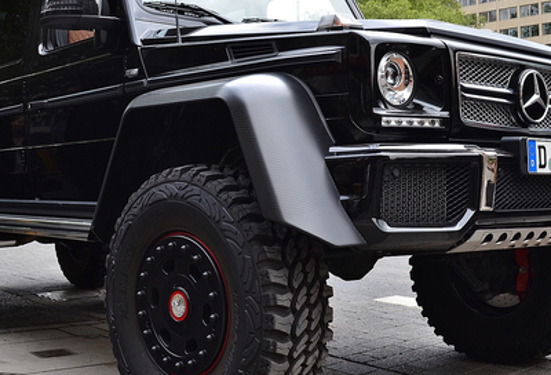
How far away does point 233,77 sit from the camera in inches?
124

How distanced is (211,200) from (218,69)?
1.96 ft

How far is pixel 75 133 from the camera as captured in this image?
13.4ft

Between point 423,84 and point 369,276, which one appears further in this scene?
point 369,276

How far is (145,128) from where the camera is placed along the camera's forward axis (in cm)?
342

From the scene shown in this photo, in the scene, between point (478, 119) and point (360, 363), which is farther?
point (360, 363)

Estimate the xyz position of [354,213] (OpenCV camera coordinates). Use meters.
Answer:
(0.27, 0.09, 2.74)

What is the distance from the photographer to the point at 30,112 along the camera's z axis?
444 cm

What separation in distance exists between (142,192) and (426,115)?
3.83ft

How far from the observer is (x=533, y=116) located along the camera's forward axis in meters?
3.31

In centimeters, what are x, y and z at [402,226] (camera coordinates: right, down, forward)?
(43, 13, 275)

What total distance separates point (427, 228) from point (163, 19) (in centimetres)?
172

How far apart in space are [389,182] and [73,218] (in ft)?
6.36

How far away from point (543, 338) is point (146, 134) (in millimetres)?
2256

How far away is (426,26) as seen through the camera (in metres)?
3.05

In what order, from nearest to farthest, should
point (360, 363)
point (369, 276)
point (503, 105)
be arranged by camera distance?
point (503, 105), point (360, 363), point (369, 276)

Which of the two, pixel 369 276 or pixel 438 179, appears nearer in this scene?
pixel 438 179

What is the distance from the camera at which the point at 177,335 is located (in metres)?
3.15

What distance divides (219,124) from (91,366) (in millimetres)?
1800

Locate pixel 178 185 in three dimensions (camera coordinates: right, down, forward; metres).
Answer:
(-0.38, -0.01, 3.08)

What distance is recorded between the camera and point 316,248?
115 inches

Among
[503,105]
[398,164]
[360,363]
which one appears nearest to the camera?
[398,164]

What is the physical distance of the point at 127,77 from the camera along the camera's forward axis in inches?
145
